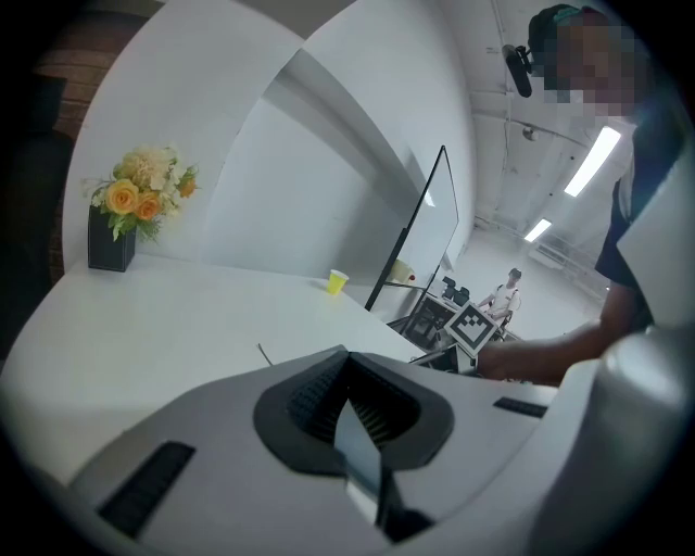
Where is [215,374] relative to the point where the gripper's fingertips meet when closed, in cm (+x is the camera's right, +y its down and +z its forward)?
(-17.3, 7.3, 4.5)

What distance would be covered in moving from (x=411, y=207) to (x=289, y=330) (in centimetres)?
142.6

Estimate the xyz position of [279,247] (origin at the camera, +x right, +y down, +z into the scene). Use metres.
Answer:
(-0.307, -0.125, 0.713)

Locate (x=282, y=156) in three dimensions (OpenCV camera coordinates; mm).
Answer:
(-248, -459, 534)

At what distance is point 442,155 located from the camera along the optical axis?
75.8cm

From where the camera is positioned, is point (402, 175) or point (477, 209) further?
point (477, 209)

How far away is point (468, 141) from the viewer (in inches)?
55.59

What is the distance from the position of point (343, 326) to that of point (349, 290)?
835mm

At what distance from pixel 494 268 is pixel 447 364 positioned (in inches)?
202.17

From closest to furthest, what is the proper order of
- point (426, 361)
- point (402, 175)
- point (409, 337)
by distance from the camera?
point (426, 361), point (402, 175), point (409, 337)

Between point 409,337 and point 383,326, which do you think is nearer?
point 383,326

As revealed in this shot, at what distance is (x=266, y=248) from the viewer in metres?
0.672

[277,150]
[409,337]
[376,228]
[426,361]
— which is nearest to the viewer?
[426,361]

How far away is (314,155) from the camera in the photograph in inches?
24.16

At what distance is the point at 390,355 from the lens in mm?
376

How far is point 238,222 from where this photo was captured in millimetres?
541

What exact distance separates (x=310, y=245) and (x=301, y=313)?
50.7 cm

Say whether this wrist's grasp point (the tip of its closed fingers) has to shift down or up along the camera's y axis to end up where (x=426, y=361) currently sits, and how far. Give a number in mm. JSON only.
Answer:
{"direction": "down", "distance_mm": 82}

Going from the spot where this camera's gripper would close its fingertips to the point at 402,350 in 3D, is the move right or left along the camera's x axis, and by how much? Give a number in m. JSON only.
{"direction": "right", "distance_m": 0.149}

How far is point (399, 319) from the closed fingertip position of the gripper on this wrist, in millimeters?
2765

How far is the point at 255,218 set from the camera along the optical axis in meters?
0.582

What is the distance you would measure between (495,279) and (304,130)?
204.78 inches

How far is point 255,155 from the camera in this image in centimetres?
46.7

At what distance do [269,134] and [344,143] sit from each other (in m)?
0.366

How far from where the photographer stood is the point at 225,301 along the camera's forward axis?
293mm

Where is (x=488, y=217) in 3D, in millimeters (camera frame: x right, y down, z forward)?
(3682, -1478, 3351)
